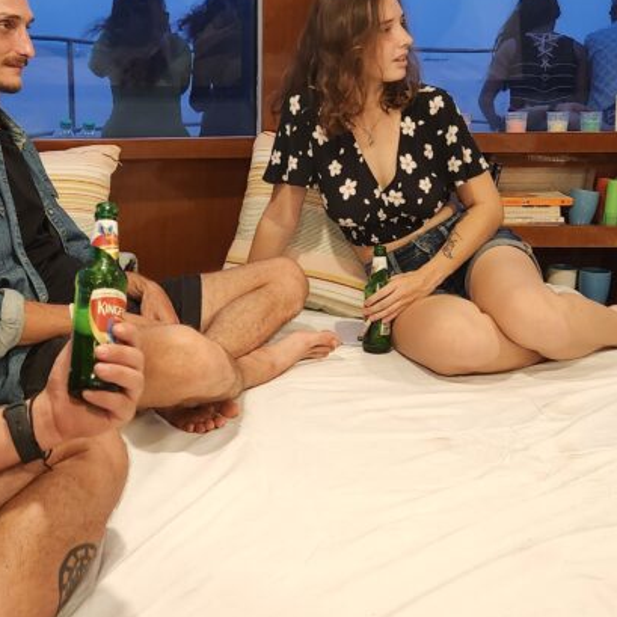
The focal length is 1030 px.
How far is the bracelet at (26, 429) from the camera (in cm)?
117.0
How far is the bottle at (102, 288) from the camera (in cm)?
121.0
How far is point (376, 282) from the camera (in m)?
2.159
